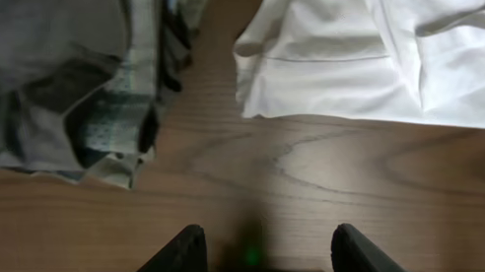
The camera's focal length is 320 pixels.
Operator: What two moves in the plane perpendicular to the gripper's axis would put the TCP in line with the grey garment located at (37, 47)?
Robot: Left: 175 mm and up: 21 mm
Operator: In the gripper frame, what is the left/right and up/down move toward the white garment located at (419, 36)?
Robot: Right: 120 mm and up: 25 mm
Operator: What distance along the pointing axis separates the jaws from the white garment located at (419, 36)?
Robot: 190 mm
